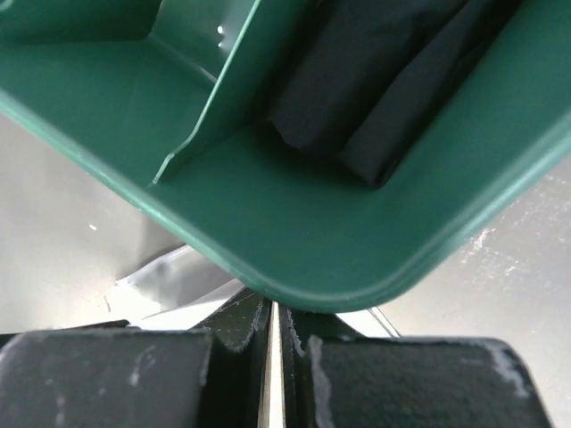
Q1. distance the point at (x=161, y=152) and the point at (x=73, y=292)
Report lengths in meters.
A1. 0.198 m

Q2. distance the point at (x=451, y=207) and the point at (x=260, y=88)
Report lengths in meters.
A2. 0.072 m

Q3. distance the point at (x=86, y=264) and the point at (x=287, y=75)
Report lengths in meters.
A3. 0.192 m

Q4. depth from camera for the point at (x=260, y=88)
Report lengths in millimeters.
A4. 114 mm

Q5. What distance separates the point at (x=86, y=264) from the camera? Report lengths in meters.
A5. 0.227 m

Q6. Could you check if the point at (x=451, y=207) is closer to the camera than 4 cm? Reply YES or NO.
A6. NO

